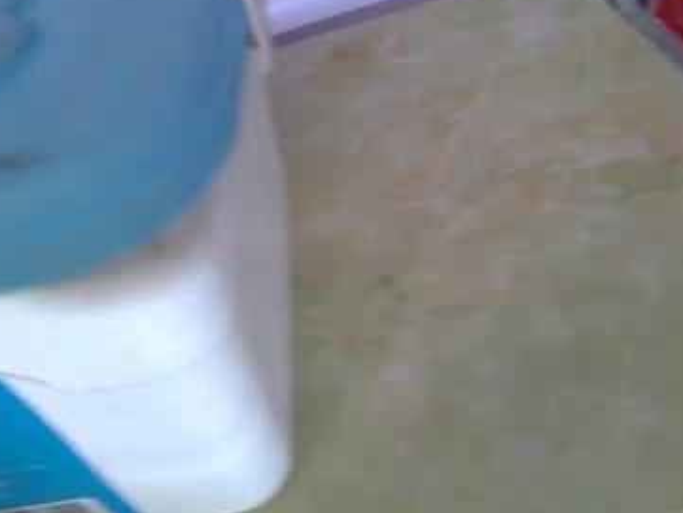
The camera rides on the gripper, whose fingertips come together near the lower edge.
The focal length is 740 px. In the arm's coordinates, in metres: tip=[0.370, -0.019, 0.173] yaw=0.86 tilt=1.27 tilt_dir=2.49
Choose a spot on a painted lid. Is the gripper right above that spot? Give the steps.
Painted lid: at (2, 99)
Going straight down, the gripper lands: below the image
Gap right in the image ≈ -0.062 m
Gap up in the image ≈ 0.076 m
Image right, in the arm's axes = (cos(yaw), sin(yaw)) = (cos(0.86), sin(0.86)) = (0.652, 0.758)
Image up, in the arm's axes = (-sin(yaw), cos(yaw)) = (-0.758, 0.652)
Move = gap right × image right + gap up × image up = -0.062 × (0.652, 0.758) + 0.076 × (-0.758, 0.652) = (-0.098, 0.003) m
New position = tip + move = (0.370, -0.019) + (-0.098, 0.003) = (0.272, -0.016) m
Length of the move = √((-0.098)² + 0.003²) = 0.098 m
Lined up (within 0.02 m)? 0.098 ≥ 0.02, so no
